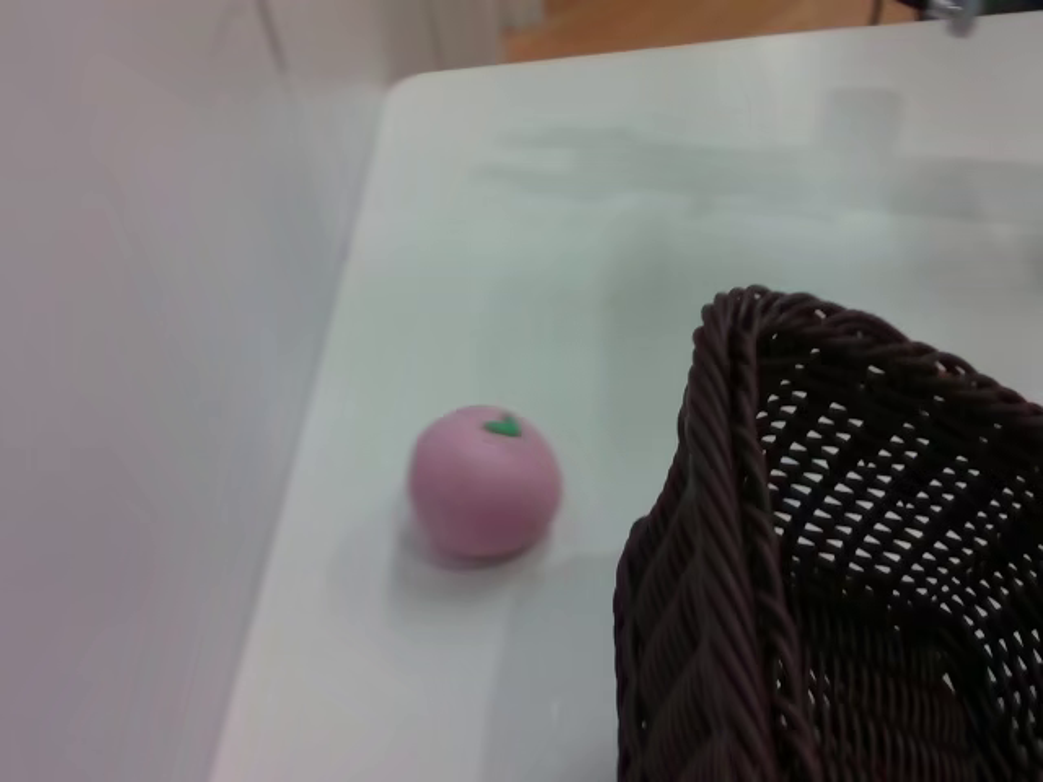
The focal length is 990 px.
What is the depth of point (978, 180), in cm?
55.7
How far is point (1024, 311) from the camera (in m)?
0.483
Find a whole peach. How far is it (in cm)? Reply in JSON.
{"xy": [486, 483], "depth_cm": 39.1}
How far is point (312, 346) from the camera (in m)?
0.516
